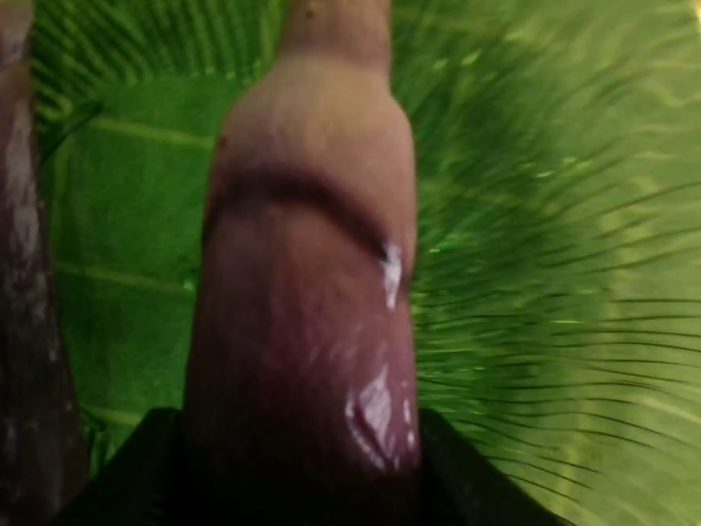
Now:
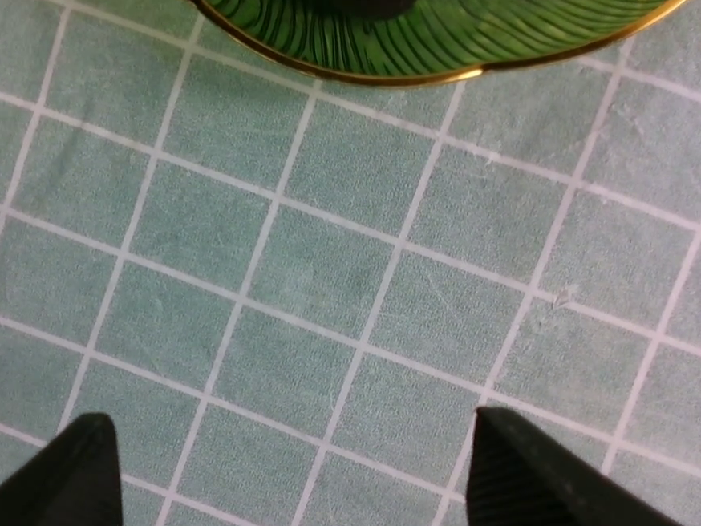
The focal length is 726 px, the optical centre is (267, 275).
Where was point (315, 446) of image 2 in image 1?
out of view
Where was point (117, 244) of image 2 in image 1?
out of view
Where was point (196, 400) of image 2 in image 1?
out of view
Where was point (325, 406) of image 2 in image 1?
out of view
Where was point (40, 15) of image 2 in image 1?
out of view
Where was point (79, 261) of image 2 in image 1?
out of view
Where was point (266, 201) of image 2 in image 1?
out of view
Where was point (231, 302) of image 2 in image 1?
out of view
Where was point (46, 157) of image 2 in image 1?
out of view
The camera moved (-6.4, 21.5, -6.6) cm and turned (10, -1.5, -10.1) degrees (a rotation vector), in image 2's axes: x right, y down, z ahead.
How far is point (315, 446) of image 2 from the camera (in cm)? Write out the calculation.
In image 1: out of view, so can't triangulate
Estimated depth ≈ 27.0 cm
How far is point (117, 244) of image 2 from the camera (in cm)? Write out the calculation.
In image 1: out of view, so can't triangulate
Estimated depth ≈ 27.4 cm
